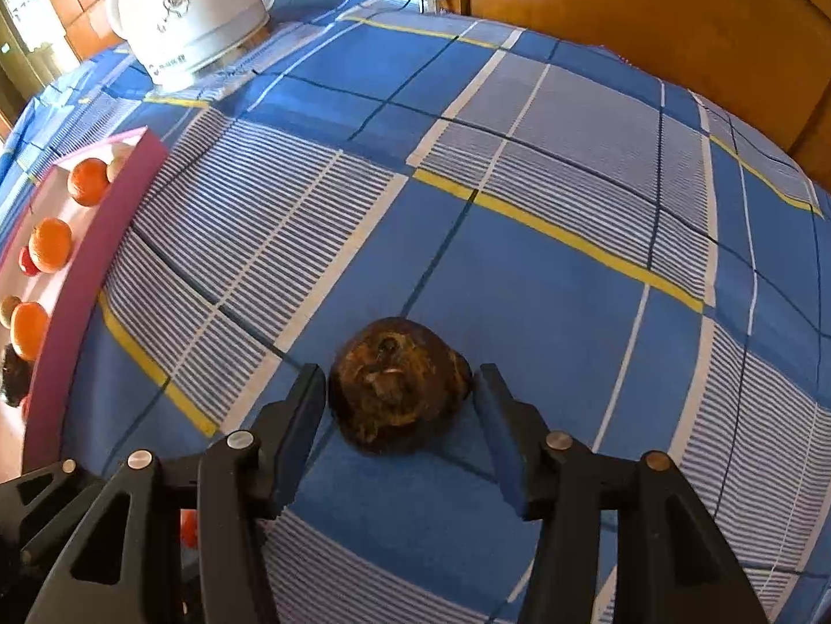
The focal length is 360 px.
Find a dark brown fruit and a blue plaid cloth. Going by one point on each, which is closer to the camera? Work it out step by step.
Dark brown fruit: at (398, 389), depth ≈ 10.7 cm
Blue plaid cloth: at (521, 232), depth ≈ 15.5 cm
Compare the depths: 10.7 < 15.5
Closer: dark brown fruit
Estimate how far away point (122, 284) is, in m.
0.155
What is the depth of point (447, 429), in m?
0.111
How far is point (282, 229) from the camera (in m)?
0.168
